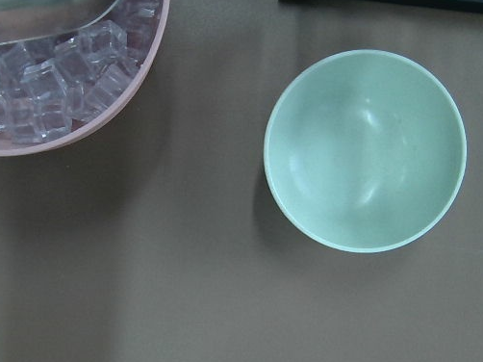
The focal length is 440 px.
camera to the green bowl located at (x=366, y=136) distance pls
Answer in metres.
Roughly 0.345 m from the viewpoint.
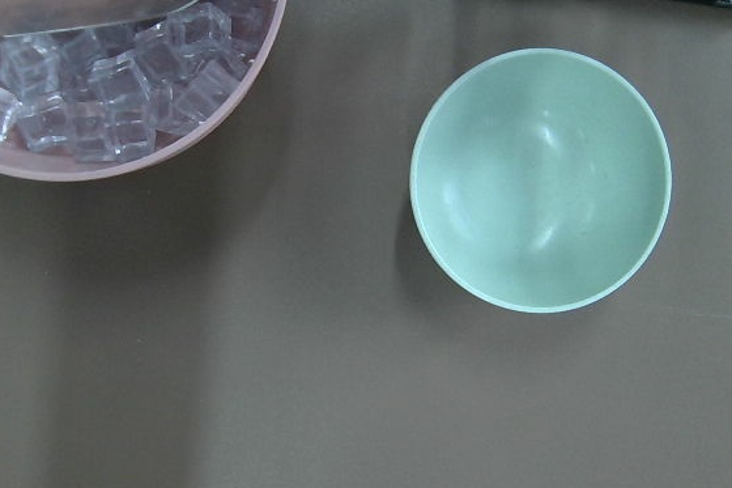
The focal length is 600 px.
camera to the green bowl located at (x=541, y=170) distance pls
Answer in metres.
Roughly 0.359 m from the viewpoint.
